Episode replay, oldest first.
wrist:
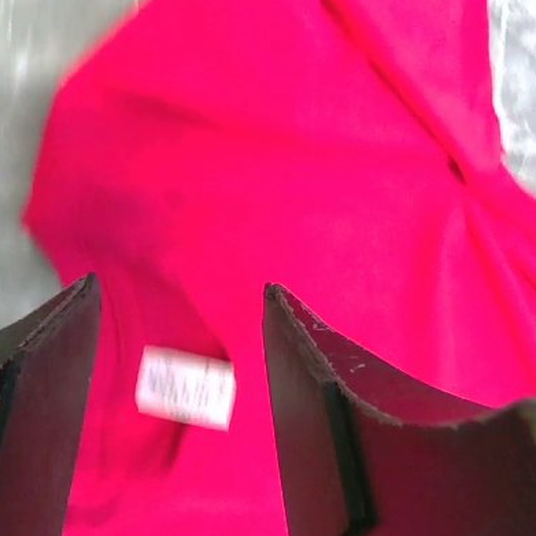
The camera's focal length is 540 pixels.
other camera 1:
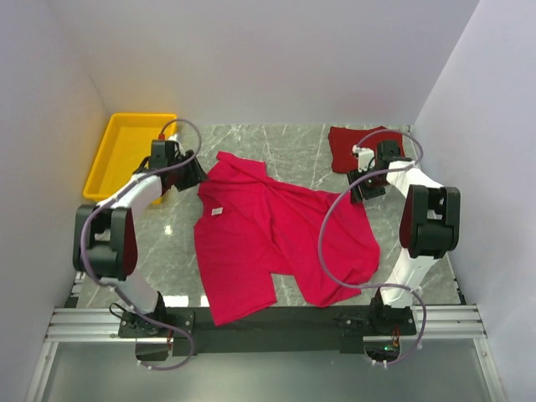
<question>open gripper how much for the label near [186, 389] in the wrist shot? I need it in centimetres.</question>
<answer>3.1 cm</answer>
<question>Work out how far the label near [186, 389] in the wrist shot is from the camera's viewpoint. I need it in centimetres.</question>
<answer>24.1 cm</answer>
